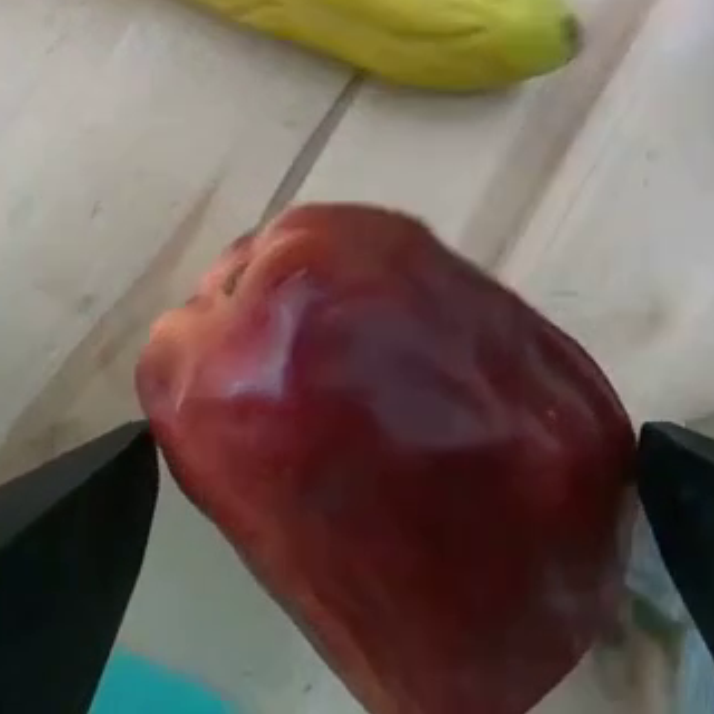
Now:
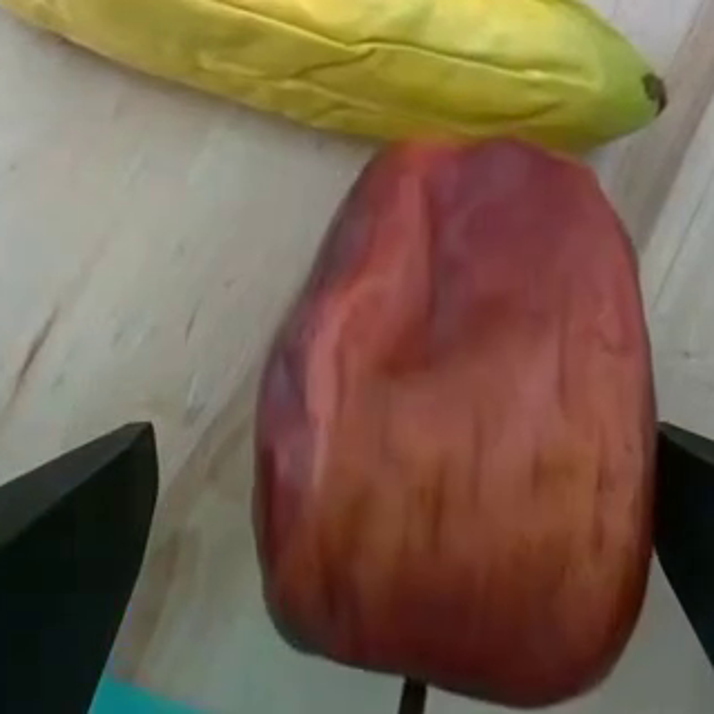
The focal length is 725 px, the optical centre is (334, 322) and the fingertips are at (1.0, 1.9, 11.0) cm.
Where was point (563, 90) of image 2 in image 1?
[487, 15]
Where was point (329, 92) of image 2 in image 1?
out of view
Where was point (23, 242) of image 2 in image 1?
out of view
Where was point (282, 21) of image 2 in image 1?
out of view
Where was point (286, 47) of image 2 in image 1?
out of view
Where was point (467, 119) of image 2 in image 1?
[394, 32]
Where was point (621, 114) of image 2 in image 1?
[537, 51]
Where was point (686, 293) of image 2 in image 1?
[578, 240]
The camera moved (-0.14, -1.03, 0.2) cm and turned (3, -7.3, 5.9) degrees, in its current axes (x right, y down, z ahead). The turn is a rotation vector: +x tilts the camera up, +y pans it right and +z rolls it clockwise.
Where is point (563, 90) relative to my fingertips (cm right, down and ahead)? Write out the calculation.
Match in image 1: (487, 15)
Lens distortion: small
Without the rotation = (487, 15) rotated by (-3, 7.3, -5.9) degrees = (551, 31)
Disparity in y = 31 - 90 = -59 px
Pixels from centre = 31 - 322 = -291 px
Depth = (focal length × move down - pixels from centre × move ahead) / disparity = (725 × (-1.03) - (-291) × 0.2) / (-59) = (-746.75 - (-58.2)) / (-59) = -688.55 / (-59) = 11.7 cm
Right of the camera = (x - centre x) × depth / focal length = (563 - 334) × 11.7 / 725 = 3.7 cm
Down from the camera = (y - centre y) × depth / focal length = (90 - 322) × 11.7 / 725 = -3.7 cm
Offset = (right, down, depth) - fingertips = (3.7, -3.7, 11.7) - (1.0, 1.9, 11.0) = (2.7, -5.6, 0.7) cm
Between the fingers? no
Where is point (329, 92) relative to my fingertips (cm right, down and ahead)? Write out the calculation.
Match in image 1: out of view, so can't triangulate
Depth ≈ 12.1 cm
Right of the camera = (x - centre x) × depth / focal length = (329 - 334) × 12.1 / 725 = -0.1 cm
Down from the camera = (y - centre y) × depth / focal length = (92 - 322) × 12.1 / 725 = -3.8 cm
Offset = (right, down, depth) - fingertips = (-0.1, -3.8, 12.1) - (1.0, 1.9, 11.0) = (-1.1, -5.7, 1.1) cm
Between the fingers? no
